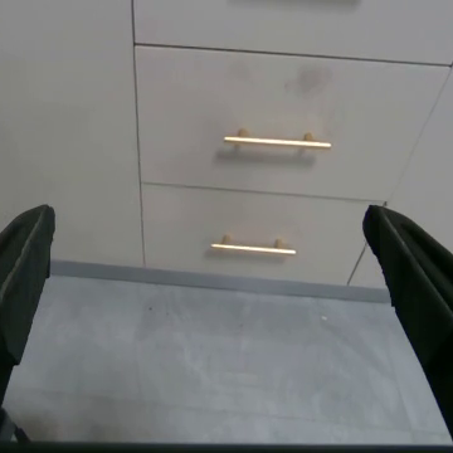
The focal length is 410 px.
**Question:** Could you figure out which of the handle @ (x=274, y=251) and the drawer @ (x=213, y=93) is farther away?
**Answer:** The handle sits farther back.

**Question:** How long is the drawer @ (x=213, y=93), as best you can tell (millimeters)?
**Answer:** My estimate is 410 millimeters.

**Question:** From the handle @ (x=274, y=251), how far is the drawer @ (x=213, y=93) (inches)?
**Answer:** That's roughly 13.4 inches.

